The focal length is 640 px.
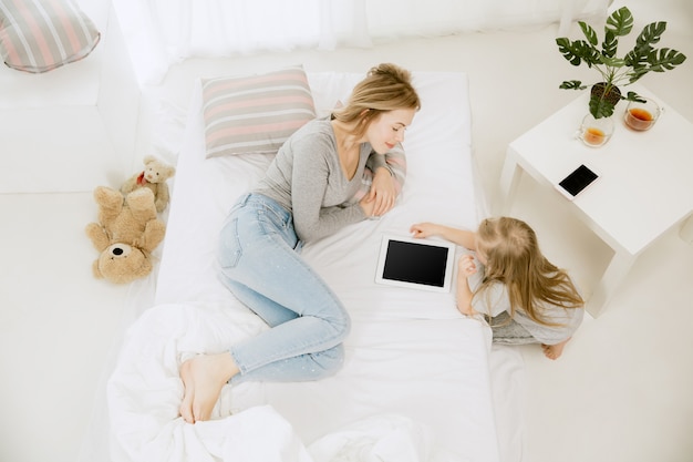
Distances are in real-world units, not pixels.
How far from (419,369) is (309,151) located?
67cm

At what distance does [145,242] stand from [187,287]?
0.49 m

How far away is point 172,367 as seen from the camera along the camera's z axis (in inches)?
64.6

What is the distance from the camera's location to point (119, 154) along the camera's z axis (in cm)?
241

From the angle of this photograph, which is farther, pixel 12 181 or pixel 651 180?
pixel 12 181

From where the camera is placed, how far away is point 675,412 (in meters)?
2.02

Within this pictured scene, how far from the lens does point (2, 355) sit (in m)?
2.19

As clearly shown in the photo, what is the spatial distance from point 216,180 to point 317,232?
0.42m

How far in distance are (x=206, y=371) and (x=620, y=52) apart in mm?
2359

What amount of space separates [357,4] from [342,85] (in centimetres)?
68

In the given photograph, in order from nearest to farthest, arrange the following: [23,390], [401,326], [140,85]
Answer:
[401,326] → [23,390] → [140,85]

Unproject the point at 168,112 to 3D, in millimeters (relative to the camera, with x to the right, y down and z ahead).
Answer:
(-762, -508, 2740)

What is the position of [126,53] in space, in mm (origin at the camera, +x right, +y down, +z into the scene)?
(-909, -732, 2641)

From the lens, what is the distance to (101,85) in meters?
2.26

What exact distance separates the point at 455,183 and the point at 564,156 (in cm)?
38

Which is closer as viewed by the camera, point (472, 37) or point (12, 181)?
point (12, 181)

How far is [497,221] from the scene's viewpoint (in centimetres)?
181

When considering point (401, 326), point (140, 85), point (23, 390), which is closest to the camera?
point (401, 326)

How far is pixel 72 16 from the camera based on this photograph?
221 centimetres

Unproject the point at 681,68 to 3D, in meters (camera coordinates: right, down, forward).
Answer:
(1.49, -0.73, 2.85)

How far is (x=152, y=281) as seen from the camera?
227 cm

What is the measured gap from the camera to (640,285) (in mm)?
2271

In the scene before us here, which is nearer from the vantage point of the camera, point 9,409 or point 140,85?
point 9,409
